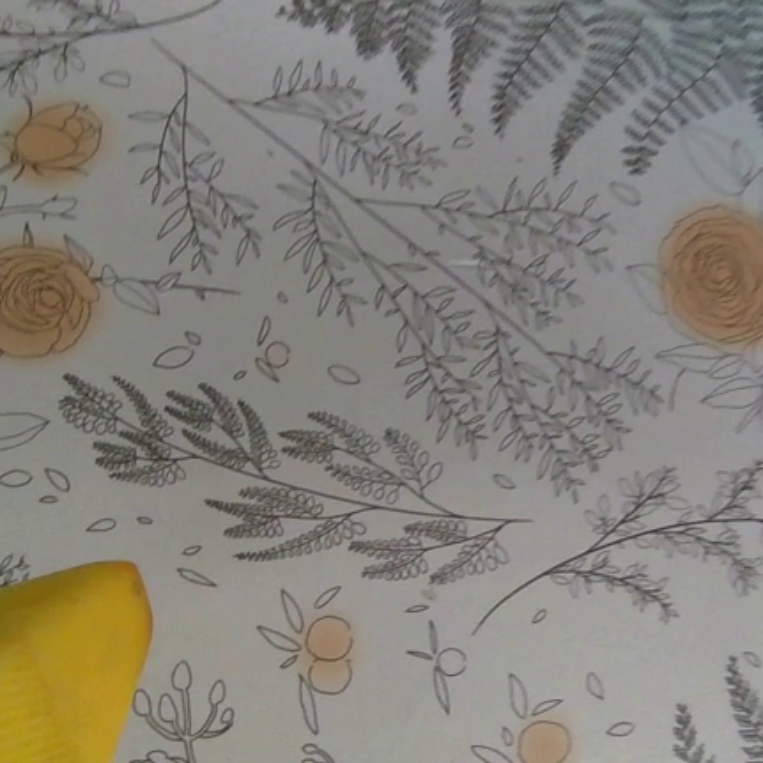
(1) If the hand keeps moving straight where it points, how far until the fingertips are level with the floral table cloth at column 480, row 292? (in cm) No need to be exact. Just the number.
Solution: 10
